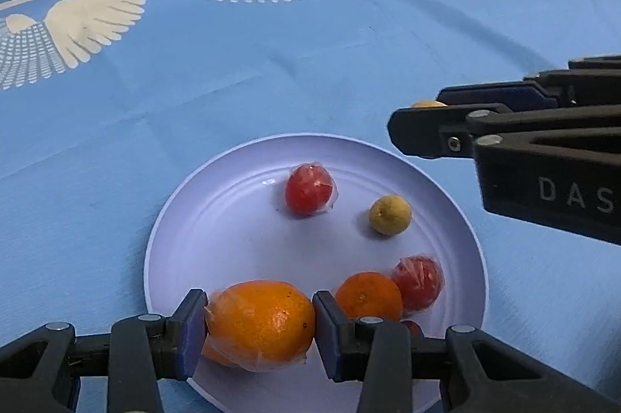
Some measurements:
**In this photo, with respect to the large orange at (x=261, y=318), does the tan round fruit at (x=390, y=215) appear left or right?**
Right.

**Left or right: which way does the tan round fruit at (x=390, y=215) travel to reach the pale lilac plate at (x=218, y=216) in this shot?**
Left.

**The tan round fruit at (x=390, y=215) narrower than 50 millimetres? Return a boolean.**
True

